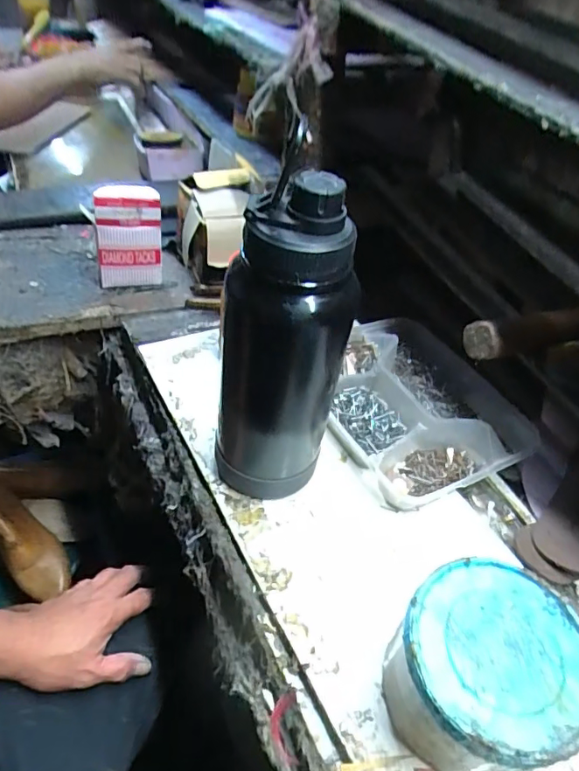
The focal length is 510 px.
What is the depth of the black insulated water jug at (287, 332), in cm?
35.8
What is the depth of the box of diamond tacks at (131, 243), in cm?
62.6
